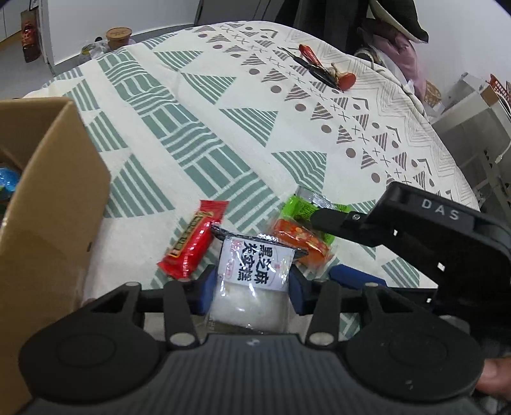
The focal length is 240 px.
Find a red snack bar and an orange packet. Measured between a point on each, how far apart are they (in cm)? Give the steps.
Red snack bar: pixel (192, 239), depth ≈ 16.2 cm
Orange packet: pixel (298, 239), depth ≈ 17.8 cm
Difference in the image plane ≈ 7.7 cm
Depth difference = 17.8 − 16.2 = 1.6 cm
Total distance = √(difference in the image plane² + depth difference²) = √(7.7² + 1.6²) = 7.9 cm
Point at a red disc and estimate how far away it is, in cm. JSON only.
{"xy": [347, 81], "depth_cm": 35.0}
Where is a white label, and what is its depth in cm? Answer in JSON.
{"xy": [254, 271], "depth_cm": 13.0}
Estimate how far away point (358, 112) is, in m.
0.333
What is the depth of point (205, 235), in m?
0.167
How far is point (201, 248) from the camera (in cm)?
16.3
